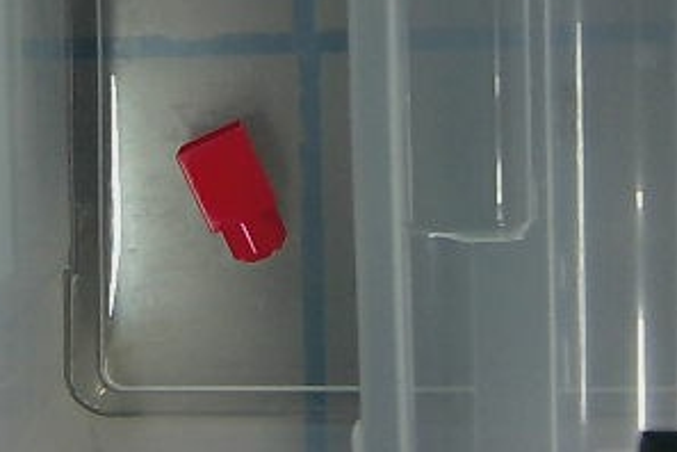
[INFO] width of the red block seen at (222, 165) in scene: 3.1 centimeters
